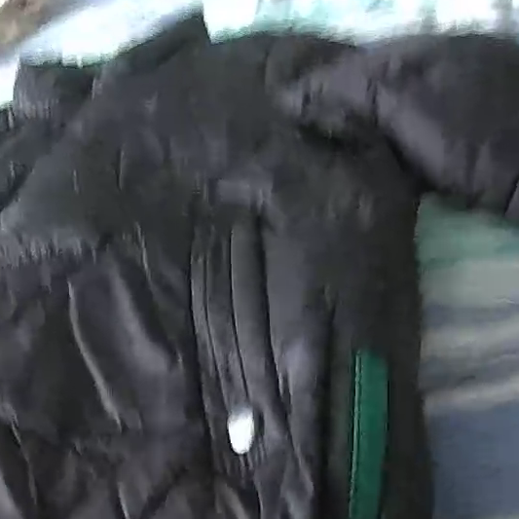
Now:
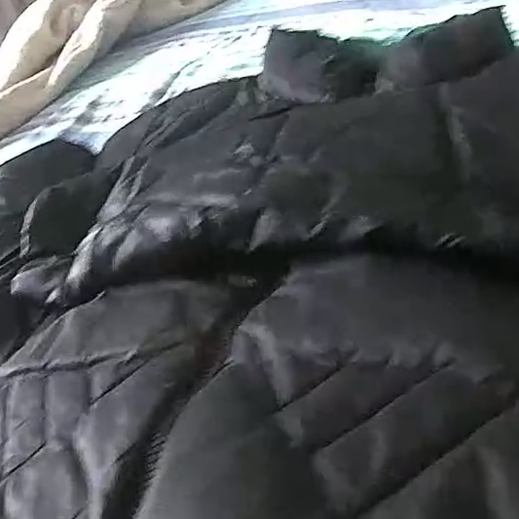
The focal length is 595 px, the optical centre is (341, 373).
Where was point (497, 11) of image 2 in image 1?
[196, 10]
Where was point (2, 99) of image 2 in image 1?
out of view
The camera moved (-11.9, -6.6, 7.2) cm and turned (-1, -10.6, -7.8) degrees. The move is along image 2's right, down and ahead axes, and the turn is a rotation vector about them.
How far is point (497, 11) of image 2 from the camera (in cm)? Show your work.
Same point in image 1: (196, 10)
Lens distortion: too large to triangulate
Depth ≈ 41.7 cm
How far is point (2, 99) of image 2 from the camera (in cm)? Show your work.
Same point in image 1: out of view, so can't triangulate
Depth ≈ 57.1 cm
